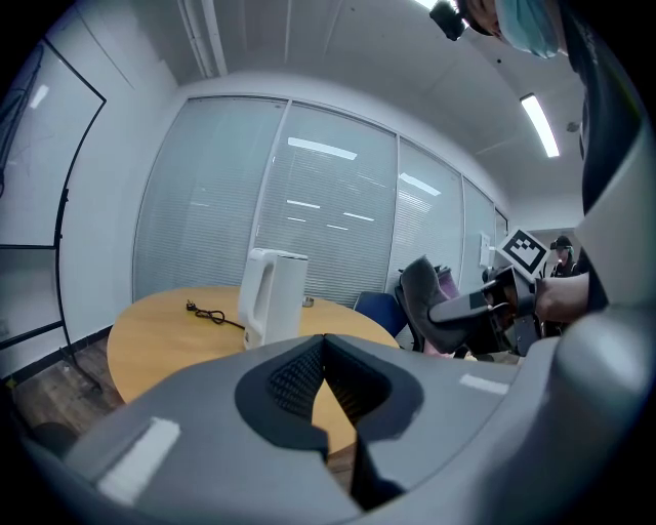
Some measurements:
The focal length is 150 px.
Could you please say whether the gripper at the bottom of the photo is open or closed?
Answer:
The gripper looks partly open, with a gap between its jaws.
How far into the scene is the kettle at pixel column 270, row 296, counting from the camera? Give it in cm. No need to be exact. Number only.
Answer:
29
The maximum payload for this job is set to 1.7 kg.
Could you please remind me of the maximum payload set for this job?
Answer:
1.7 kg.
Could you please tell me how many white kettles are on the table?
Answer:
One kettle.
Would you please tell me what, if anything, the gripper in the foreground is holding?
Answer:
The gripper does not appear to be holding anything.
